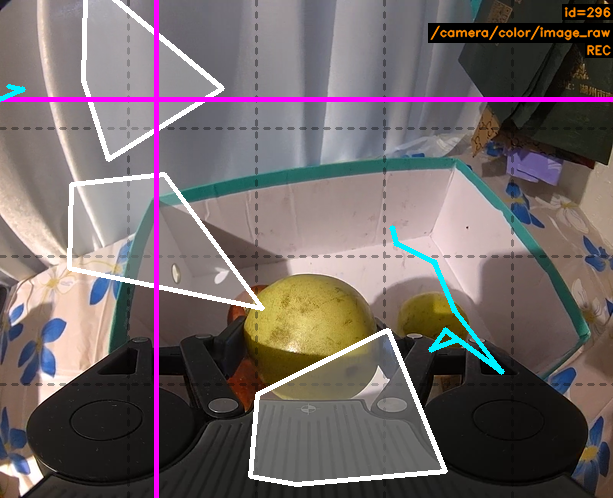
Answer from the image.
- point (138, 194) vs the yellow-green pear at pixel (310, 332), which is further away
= point (138, 194)
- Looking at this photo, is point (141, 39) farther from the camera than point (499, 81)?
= No.
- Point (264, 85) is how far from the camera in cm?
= 30.5
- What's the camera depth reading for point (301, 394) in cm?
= 10.6
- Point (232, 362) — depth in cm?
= 10.5
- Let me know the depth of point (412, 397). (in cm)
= 6.3
